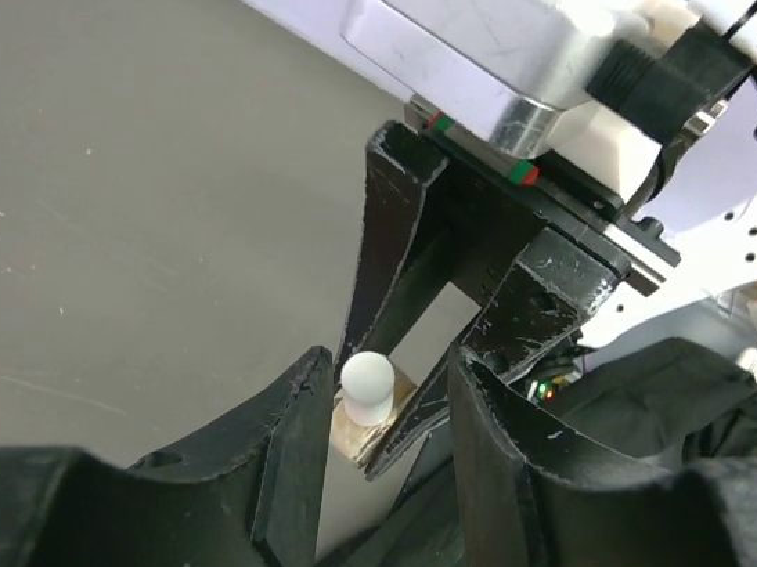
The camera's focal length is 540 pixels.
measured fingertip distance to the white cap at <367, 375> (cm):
0.9
